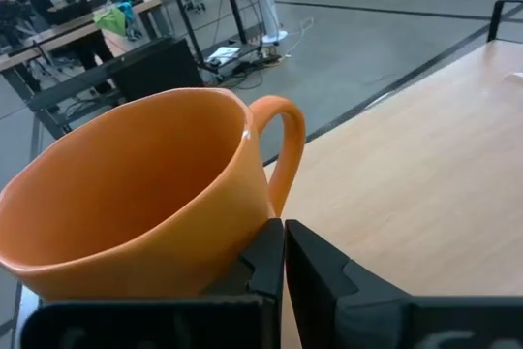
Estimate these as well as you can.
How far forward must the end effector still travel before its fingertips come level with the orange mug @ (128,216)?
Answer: 1.3 inches
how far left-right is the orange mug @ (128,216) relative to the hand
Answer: Left 2.7 inches
